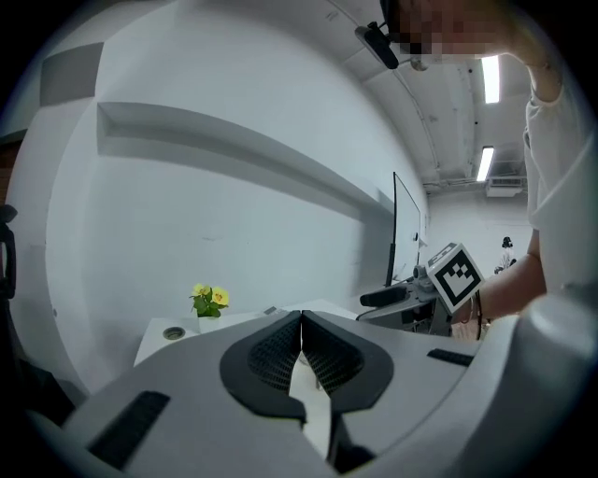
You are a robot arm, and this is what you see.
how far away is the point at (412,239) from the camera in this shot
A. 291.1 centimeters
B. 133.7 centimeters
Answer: B.
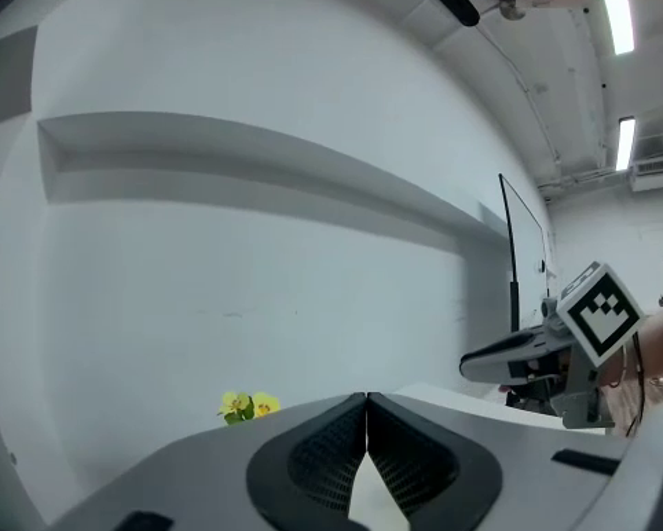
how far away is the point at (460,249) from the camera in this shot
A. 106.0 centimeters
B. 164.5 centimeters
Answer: A.
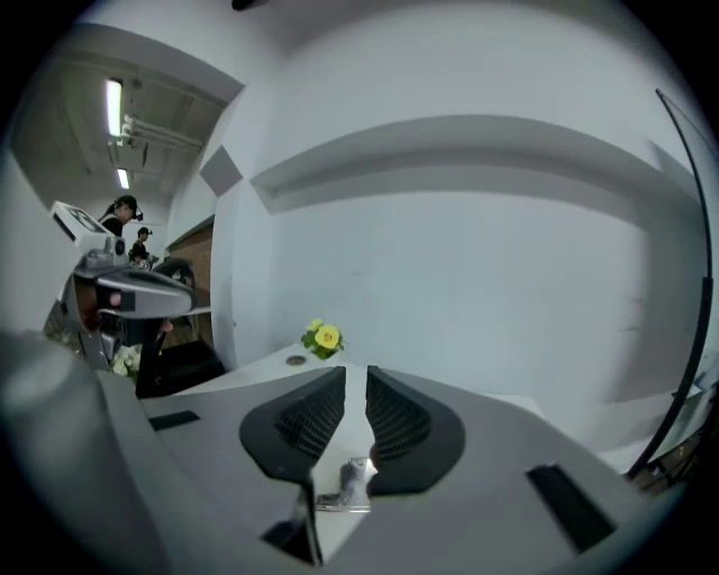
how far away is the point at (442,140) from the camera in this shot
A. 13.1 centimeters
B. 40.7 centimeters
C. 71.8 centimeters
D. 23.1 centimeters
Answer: B.
